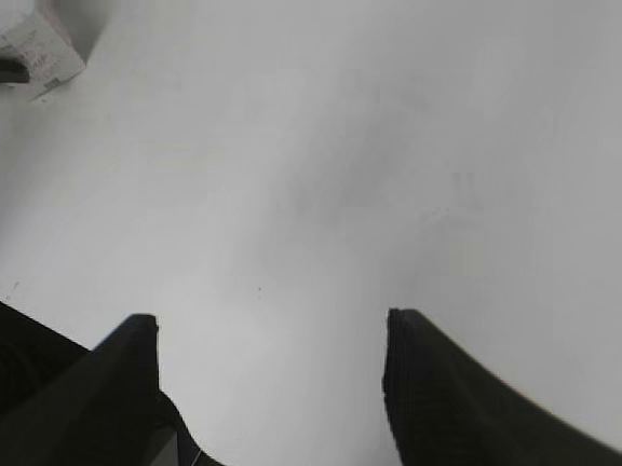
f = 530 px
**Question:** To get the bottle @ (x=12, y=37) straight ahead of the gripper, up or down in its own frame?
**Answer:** To aim directly at the bottle @ (x=12, y=37), the end effector must shift, in its own frame, up.

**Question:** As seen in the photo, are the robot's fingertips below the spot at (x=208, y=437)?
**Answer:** No.

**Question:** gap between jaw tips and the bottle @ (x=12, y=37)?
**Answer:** The gap from the gripper tips to the bottle @ (x=12, y=37) is around 29 cm.

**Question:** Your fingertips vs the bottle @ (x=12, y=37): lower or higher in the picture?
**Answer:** In the picture, the fingertips appear lower than the bottle @ (x=12, y=37).

